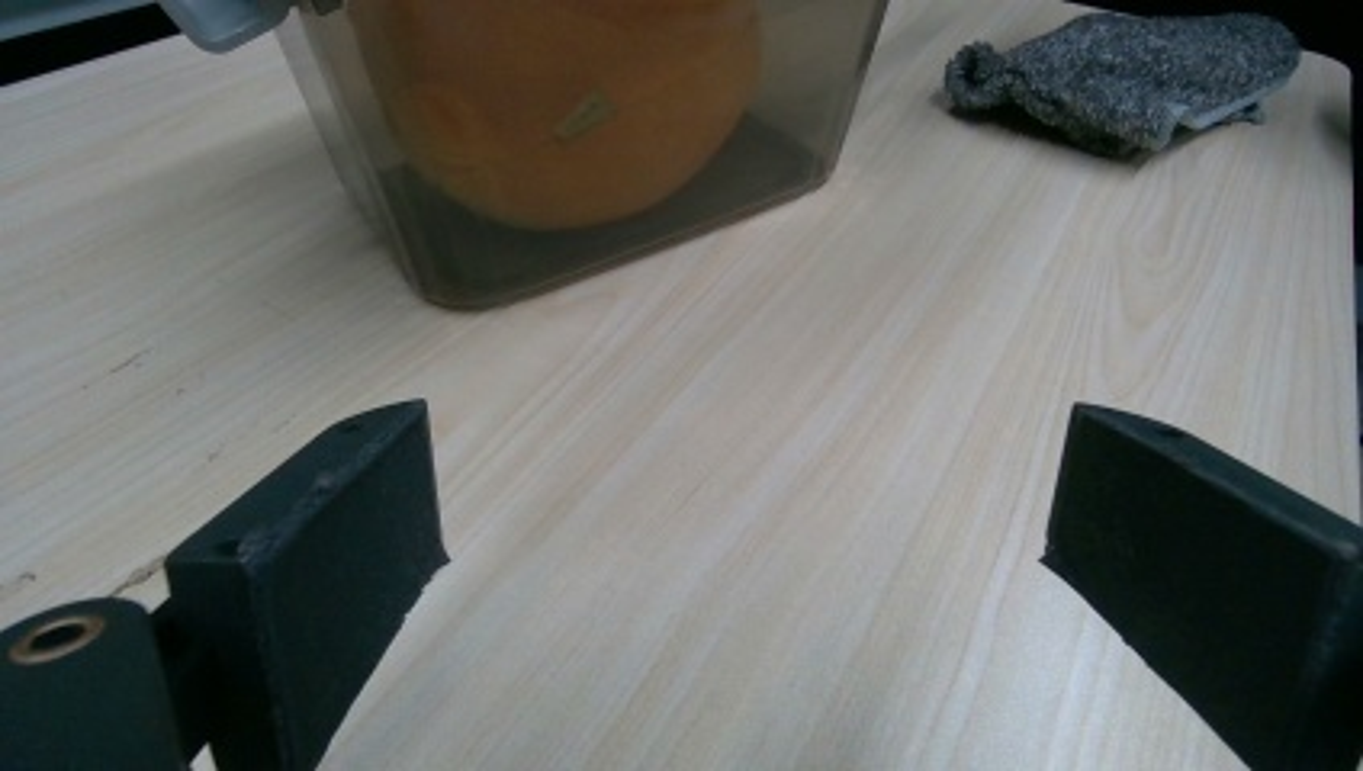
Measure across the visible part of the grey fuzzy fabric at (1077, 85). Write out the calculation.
Real span ≈ 17.1 cm
Opposite edges: (946, 85), (1281, 85)
Span in pixels = 1281 − 946 = 335 px
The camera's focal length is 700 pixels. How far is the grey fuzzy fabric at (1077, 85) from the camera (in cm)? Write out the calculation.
Depth = focal length × real span ÷ span in pixels = 700 × 17.1 ÷ 335 = 35.7 cm
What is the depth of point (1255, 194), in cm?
32.0
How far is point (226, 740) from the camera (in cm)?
6.2
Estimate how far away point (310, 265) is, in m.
0.266
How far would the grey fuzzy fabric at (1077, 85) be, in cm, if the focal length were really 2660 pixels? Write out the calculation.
Depth = focal length × real span ÷ span in pixels = 2660 × 17.1 ÷ 335 = 135.8 cm
